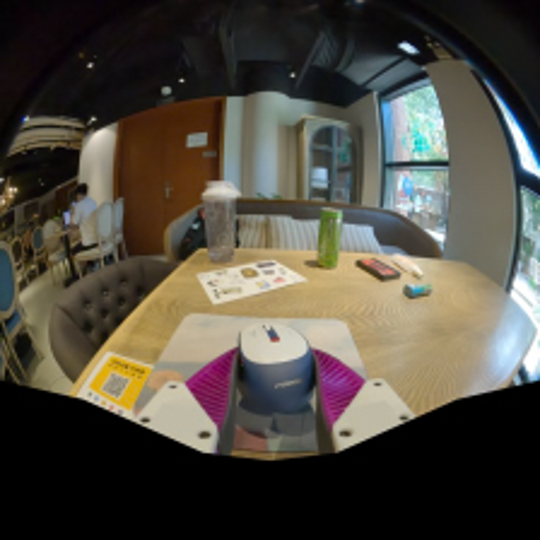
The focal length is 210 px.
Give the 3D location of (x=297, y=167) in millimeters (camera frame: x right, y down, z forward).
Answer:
(386, -1437, 2721)

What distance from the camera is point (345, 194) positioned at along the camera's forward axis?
2.84 m

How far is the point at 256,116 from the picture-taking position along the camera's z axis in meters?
2.43

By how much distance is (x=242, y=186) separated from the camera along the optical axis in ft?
9.50

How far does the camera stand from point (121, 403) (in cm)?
15.2

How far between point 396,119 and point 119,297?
10.105 feet

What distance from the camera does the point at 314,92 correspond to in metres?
2.35

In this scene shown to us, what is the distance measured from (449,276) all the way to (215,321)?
2.336ft

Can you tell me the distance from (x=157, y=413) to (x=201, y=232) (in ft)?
4.66

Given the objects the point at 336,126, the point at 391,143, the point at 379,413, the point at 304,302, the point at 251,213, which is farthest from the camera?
the point at 336,126

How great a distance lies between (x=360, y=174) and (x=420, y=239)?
183.0cm

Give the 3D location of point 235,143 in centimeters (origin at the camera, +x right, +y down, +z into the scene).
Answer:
(-52.1, -185.7, 268.4)

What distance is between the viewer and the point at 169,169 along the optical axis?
2.76 m

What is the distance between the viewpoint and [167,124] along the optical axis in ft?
8.10

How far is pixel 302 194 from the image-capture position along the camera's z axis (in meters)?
2.64

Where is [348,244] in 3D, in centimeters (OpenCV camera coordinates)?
(51.6, -16.4, 132.8)

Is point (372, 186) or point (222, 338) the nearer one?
point (222, 338)

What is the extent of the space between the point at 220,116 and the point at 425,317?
11.554 feet

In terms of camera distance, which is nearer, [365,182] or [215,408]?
[215,408]

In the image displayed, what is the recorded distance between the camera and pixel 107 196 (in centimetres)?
260.7

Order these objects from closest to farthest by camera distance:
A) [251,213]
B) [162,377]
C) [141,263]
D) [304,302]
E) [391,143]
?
1. [162,377]
2. [304,302]
3. [141,263]
4. [251,213]
5. [391,143]

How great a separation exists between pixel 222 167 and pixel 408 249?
2601mm

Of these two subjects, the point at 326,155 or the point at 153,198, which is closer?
the point at 326,155
